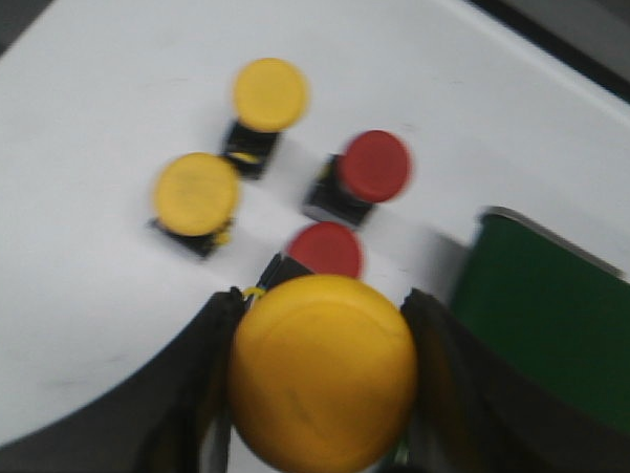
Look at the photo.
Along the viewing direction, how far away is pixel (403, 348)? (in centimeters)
10.6 cm
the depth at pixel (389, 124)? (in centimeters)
34.2 cm
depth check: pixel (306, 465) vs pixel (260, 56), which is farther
Pixel (260, 56)
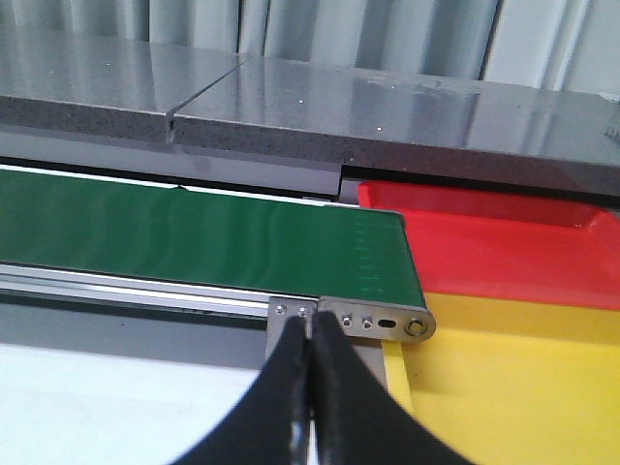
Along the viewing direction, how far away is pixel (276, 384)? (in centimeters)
8.2 cm
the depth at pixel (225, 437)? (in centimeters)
6.7 cm
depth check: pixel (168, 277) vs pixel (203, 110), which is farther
Pixel (203, 110)
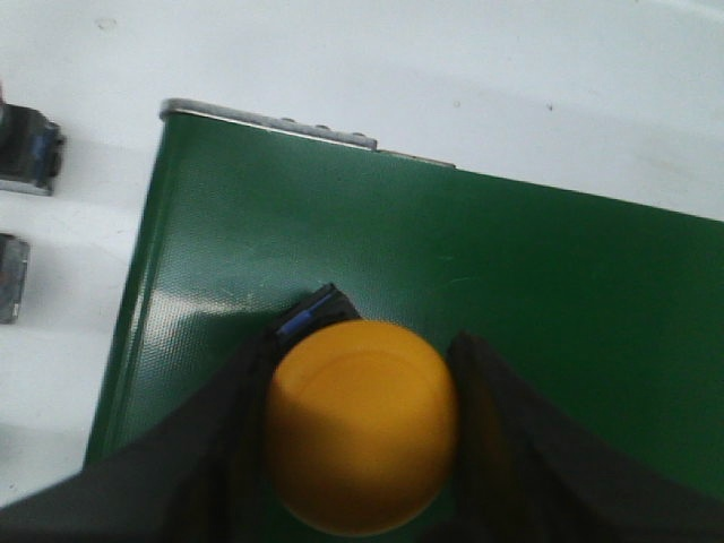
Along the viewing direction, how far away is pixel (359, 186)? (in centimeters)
20.7 cm
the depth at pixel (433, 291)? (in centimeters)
20.7 cm
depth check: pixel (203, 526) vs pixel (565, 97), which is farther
Pixel (565, 97)
